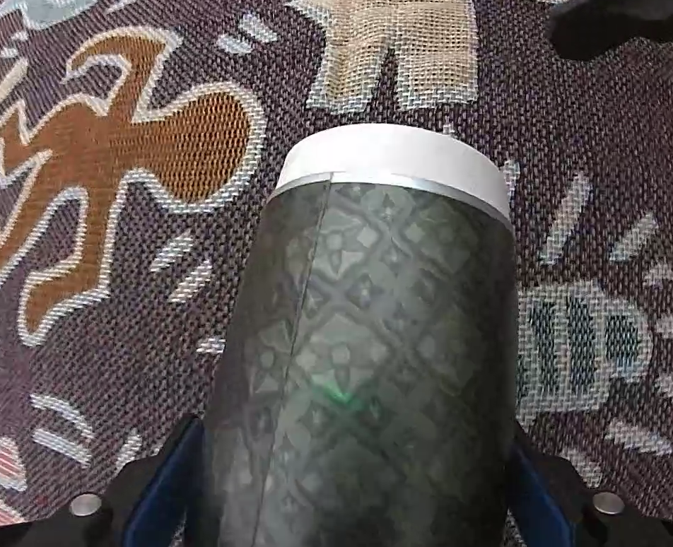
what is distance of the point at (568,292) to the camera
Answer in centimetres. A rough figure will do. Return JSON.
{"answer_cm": 13}
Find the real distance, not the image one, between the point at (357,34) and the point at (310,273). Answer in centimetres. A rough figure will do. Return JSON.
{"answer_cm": 13}
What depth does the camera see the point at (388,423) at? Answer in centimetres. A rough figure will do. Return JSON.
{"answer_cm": 7}
